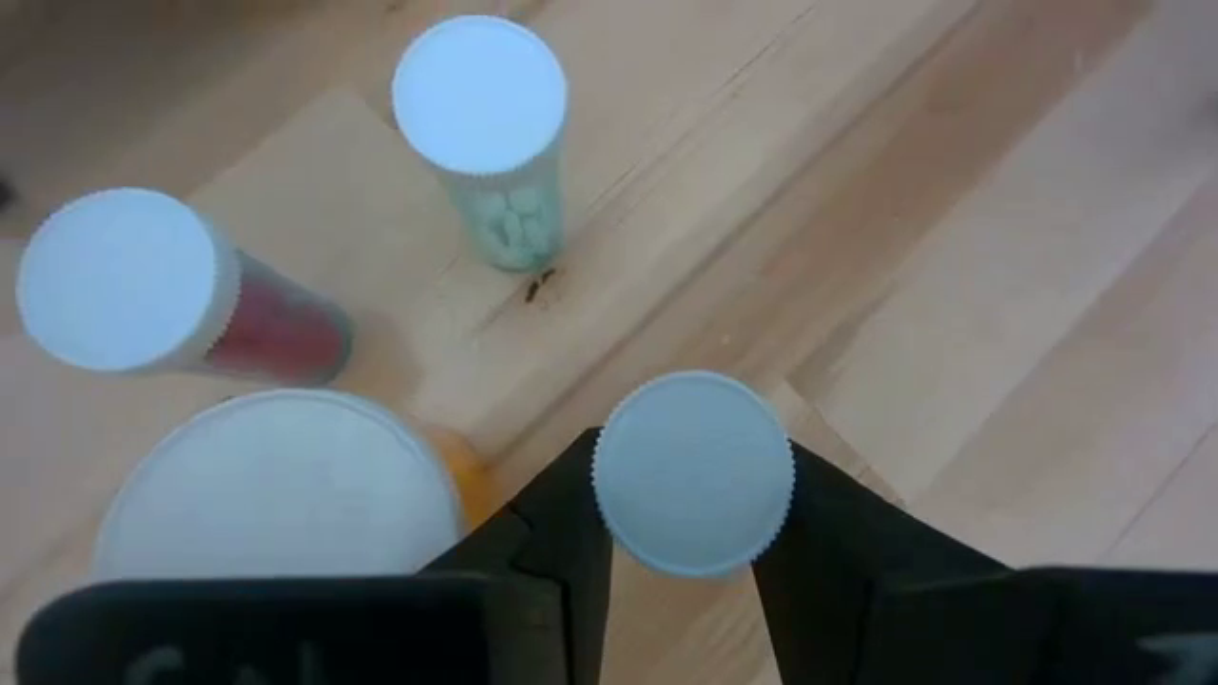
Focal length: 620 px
(1) Looking at the small white-capped medicine bottle at pixel (693, 472), how wide is it? Use a full sentence.
Solution: The real width of the small white-capped medicine bottle at pixel (693, 472) is roughly 1.0 in.
(2) distance camera the small white-capped medicine bottle at pixel (693, 472)
Use a full sentence.
Solution: Seen from the camera, the small white-capped medicine bottle at pixel (693, 472) lies at a depth of 3.1 in.
(3) Estimate depth: the greenish bottle at pixel (486, 115). Use a full sentence.
Solution: The camera is separated from the greenish bottle at pixel (486, 115) by 3.5 in.
